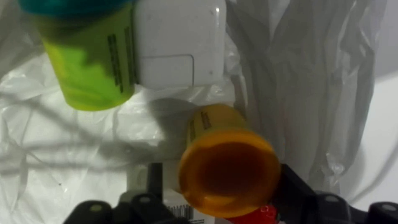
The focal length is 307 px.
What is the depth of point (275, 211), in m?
0.190
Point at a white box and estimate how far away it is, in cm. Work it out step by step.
Location: (179, 36)
Opposite edges: (134, 40), (224, 38)
Size in pixels = √((224 - 134)² + (40 - 38)²) = 90 px
Real size ≈ 4.3 cm
Depth = focal length · real size / size in pixels = 307 · 4.3 / 90 = 14.7 cm
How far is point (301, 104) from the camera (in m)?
0.157
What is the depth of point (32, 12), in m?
0.120
